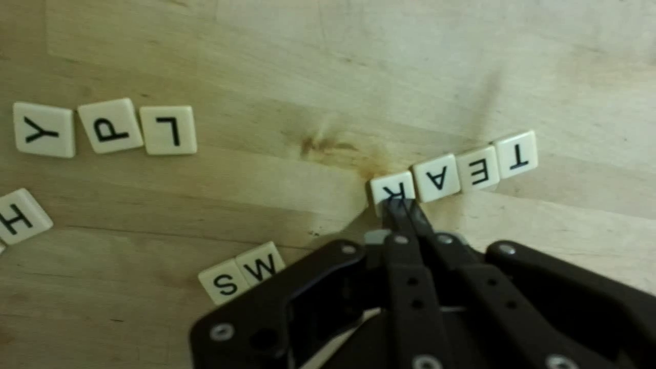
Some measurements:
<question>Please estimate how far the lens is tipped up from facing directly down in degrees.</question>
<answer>22°</answer>
